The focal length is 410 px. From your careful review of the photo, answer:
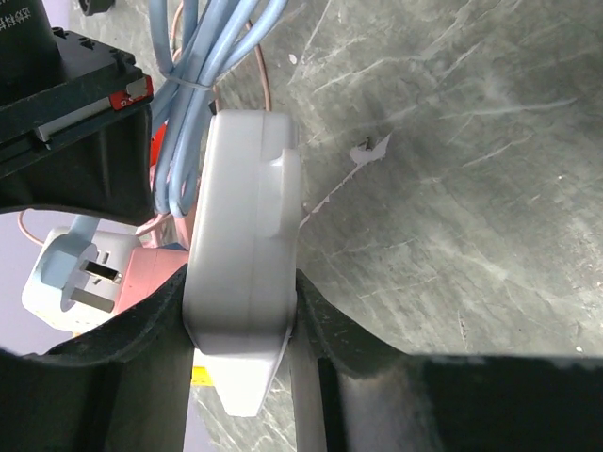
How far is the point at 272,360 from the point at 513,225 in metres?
0.121

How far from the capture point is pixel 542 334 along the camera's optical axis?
0.185m

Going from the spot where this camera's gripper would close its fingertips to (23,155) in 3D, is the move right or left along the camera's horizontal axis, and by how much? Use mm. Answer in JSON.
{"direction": "left", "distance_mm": 73}

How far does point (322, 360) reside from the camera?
0.227ft

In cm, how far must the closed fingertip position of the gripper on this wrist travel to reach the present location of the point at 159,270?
8.9

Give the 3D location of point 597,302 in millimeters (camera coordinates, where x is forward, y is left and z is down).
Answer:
(165, -113, 29)

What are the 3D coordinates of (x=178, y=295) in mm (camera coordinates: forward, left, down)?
(110, 34, 19)

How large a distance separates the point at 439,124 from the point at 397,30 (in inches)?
1.98

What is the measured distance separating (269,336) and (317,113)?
18.0 centimetres

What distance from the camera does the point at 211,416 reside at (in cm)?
60.7

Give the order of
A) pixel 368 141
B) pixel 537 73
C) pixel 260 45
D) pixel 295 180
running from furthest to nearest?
pixel 260 45 > pixel 368 141 > pixel 537 73 > pixel 295 180

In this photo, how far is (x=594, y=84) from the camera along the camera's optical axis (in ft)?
0.487

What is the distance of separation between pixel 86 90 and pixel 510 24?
0.523 ft

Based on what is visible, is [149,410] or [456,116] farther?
[456,116]

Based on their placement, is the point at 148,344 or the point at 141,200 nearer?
the point at 148,344

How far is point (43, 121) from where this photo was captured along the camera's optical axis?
126 millimetres

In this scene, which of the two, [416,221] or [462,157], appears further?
[416,221]

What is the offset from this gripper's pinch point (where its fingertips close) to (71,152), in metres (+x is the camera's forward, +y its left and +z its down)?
(0.011, 0.074, -0.049)

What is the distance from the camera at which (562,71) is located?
6.08 inches

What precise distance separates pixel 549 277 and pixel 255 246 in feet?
0.431

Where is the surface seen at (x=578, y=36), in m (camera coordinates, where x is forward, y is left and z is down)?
(0.148, -0.094, -0.065)

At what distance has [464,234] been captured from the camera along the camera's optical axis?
7.91 inches

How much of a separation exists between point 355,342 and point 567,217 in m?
0.125

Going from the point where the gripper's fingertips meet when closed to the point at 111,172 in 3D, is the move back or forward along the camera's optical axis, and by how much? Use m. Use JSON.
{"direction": "forward", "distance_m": 0.035}

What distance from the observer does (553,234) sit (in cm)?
17.1

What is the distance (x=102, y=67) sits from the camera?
13.7cm

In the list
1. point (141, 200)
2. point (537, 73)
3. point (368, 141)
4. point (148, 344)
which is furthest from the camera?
point (368, 141)
